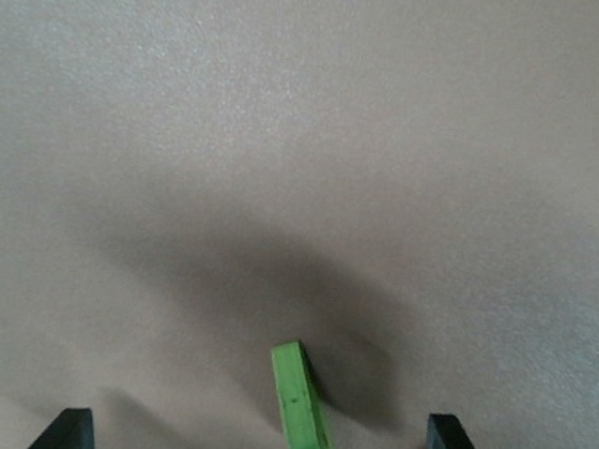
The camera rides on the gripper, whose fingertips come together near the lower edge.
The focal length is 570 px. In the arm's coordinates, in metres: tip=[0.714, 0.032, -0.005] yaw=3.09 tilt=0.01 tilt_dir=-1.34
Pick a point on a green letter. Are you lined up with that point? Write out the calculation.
Green letter: at (303, 408)
Going straight down, the gripper lands at: (261, 440)
Offset right in the picture ≈ 0.012 m
Offset up in the picture ≈ 0.015 m
Picture right, in the arm's axes = (cos(yaw), sin(yaw)) = (cos(3.09), sin(3.09)) = (-0.999, 0.052)
Picture up, in the arm's axes = (-sin(yaw), cos(yaw)) = (-0.052, -0.999)
Move = offset right × picture right + offset up × picture up = 0.012 × (-0.999, 0.052) + 0.015 × (-0.052, -0.999) = (-0.013, -0.014) m
New position = tip + move = (0.714, 0.032) + (-0.013, -0.014) = (0.701, 0.018) m
Length of the move = √((-0.013)² + (-0.014)²) = 0.019 m
Lined up (within 0.02 m)? 0.019 < 0.02, so yes
